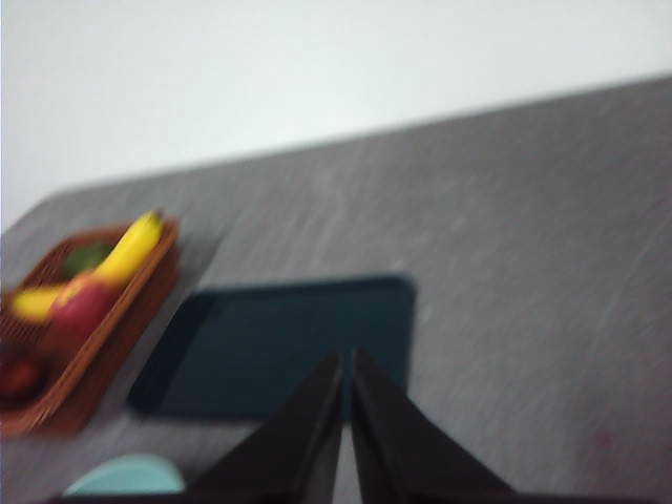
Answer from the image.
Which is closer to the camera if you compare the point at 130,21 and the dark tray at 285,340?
The dark tray at 285,340
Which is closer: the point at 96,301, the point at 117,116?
The point at 96,301
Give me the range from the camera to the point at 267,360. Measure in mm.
~440 mm
